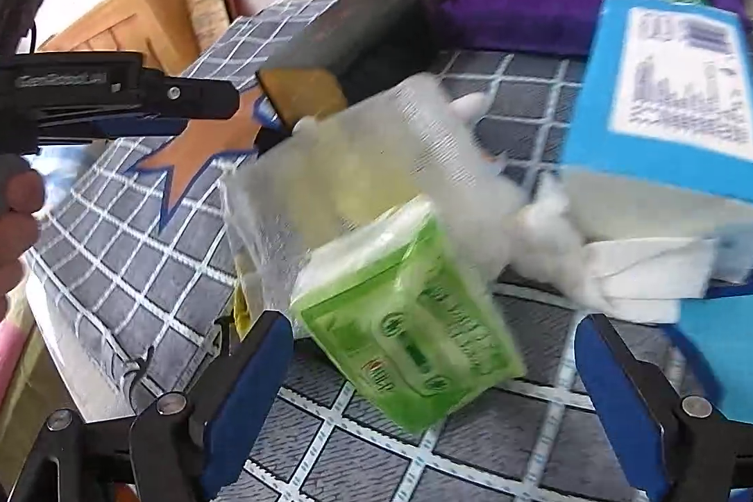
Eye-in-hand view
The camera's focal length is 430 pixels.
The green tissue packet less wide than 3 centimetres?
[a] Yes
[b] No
b
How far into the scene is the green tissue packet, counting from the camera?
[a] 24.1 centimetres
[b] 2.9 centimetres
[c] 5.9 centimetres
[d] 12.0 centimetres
d
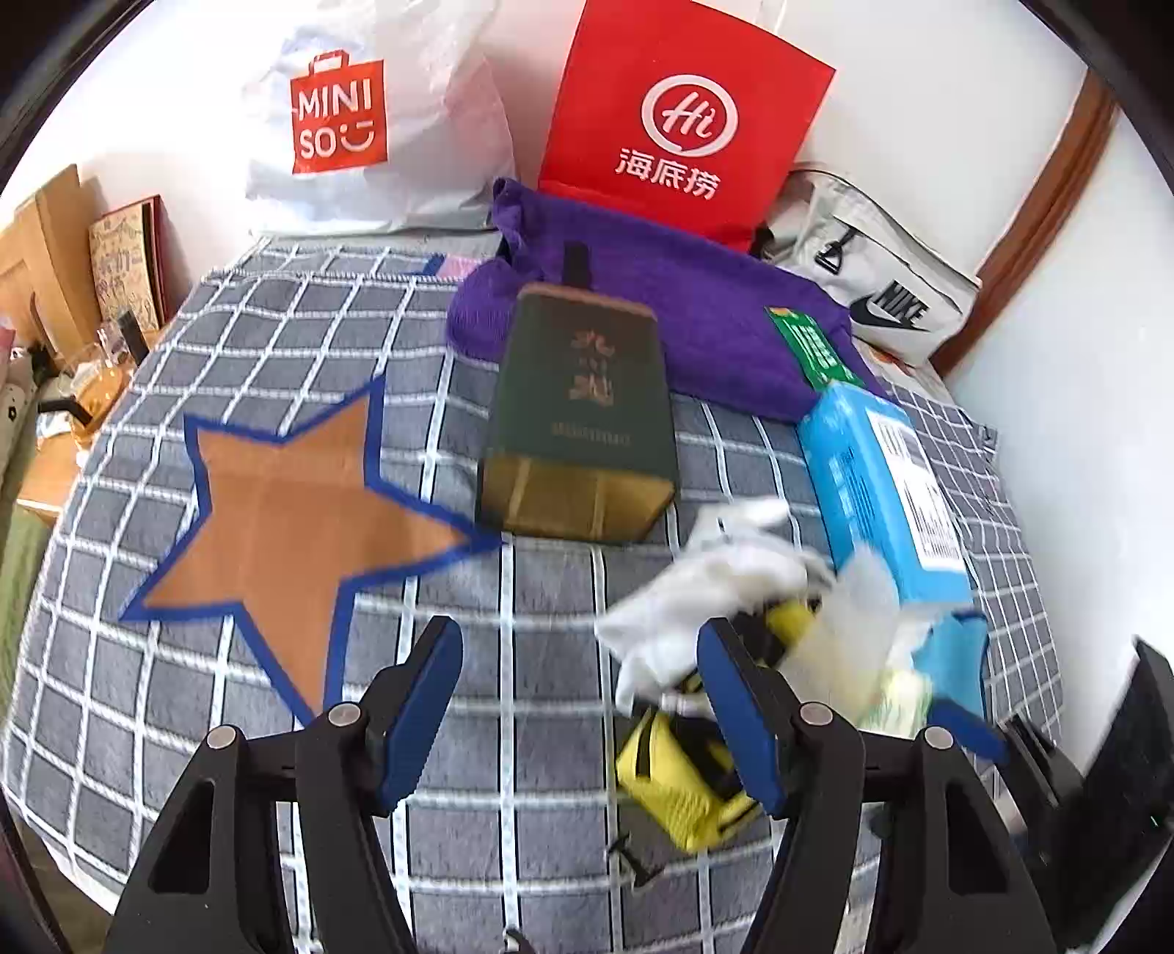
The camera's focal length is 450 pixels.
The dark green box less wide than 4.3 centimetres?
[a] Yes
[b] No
b
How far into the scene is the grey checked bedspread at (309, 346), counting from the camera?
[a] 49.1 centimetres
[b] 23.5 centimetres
b
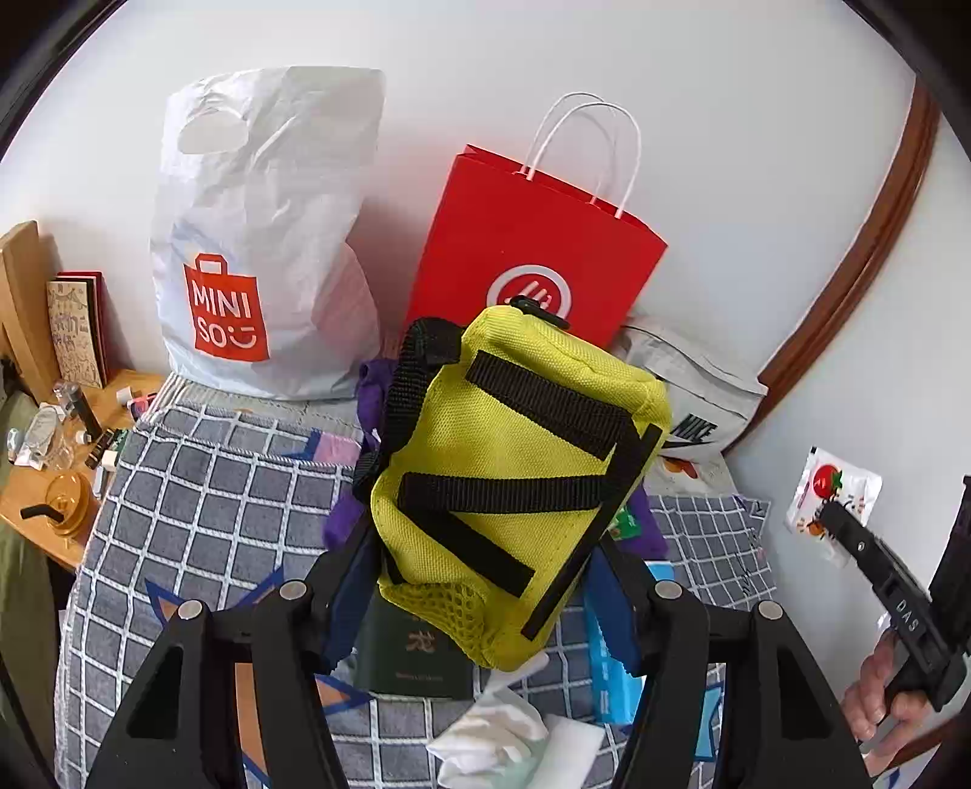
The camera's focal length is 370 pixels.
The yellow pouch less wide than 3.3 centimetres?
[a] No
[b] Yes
a
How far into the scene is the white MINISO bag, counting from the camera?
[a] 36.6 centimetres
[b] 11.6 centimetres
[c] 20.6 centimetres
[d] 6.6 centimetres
c
